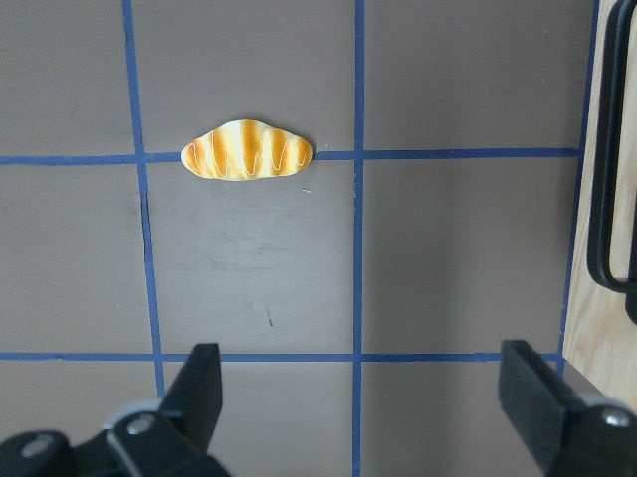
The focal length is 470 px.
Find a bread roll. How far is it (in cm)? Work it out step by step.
Pixel: (247, 149)
Edges: (182, 150), (313, 150)
Size in pixels = 313 - 182 = 131 px
Real size: about 13.5 cm
Distance from the camera = focal length * real size / size in pixels = 470 * 13.5 / 131 = 48.4 cm
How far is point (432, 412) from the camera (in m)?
0.56
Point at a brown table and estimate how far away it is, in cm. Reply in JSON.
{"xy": [607, 338], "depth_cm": 43.9}
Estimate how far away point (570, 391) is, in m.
0.11
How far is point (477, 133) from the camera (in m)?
0.49
